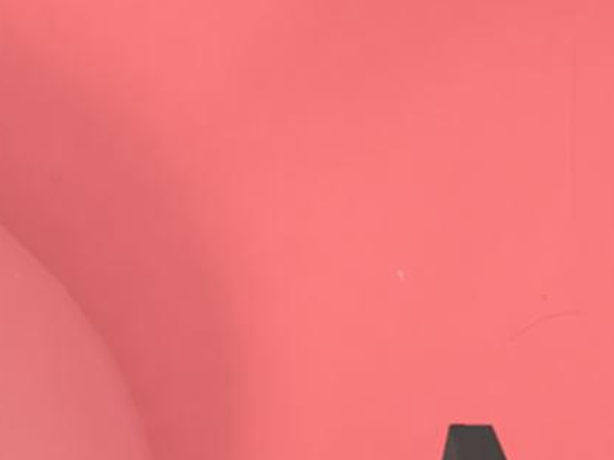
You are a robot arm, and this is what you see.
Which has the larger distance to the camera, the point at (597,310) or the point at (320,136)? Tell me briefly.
Farther: the point at (597,310)
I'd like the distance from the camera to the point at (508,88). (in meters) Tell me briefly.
0.218 metres or so.
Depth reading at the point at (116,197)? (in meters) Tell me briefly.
That's 0.195 metres.
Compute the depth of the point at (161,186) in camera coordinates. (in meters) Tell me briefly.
About 0.198 metres from the camera.
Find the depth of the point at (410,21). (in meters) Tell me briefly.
Roughly 0.207 metres from the viewpoint.
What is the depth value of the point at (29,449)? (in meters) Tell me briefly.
Depth: 0.191 metres.
